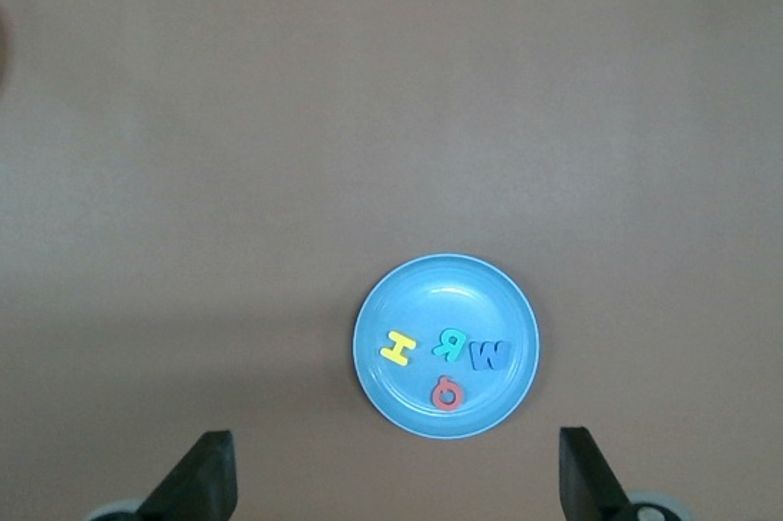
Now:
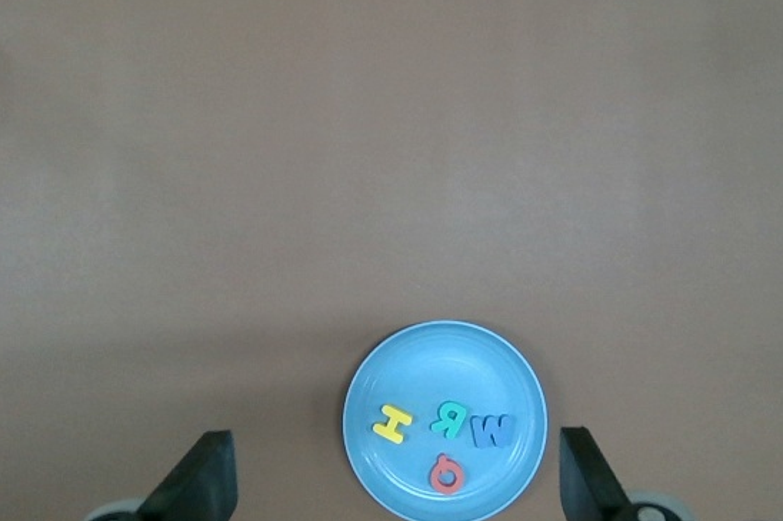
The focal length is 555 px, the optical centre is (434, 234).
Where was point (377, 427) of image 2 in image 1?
[384, 351]
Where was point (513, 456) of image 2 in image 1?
[508, 377]
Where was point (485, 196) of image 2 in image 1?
[484, 140]
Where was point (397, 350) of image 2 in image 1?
[403, 281]
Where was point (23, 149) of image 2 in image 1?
[51, 92]
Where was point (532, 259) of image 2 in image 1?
[527, 199]
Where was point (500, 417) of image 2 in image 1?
[496, 343]
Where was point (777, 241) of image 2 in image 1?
[755, 186]
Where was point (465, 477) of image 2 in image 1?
[463, 396]
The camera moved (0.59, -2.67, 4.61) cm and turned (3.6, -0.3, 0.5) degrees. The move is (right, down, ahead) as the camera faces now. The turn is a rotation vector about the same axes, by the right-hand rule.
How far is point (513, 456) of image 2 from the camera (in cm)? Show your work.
In image 1: (508, 377)
Lens distortion: small
Corrected for the turn = (508, 377) rotated by (-3.6, 0.3, -0.5) degrees = (514, 414)
Shift in y = 414 - 456 = -42 px
Pixels from centre = 414 - 234 = 180 px
Depth = (focal length * move down - pixels from centre * move ahead) / shift = (555 * (-2.67) - 180 * 4.61) / (-42) = (-1481.85 - 829.8) / (-42) = -2311.65 / (-42) = 55.0 cm
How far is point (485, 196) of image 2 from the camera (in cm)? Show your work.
In image 1: (484, 140)
Lens distortion: small
Corrected for the turn = (484, 140) rotated by (-3.6, 0.3, -0.5) degrees = (486, 175)
Shift in y = 175 - 196 = -21 px
Pixels from centre = 175 - 234 = -59 px
Depth = (focal length * move down - pixels from centre * move ahead) / shift = (555 * (-2.67) - (-59) * 4.61) / (-21) = (-1481.85 - (-271.99)) / (-21) = -1209.86 / (-21) = 57.6 cm
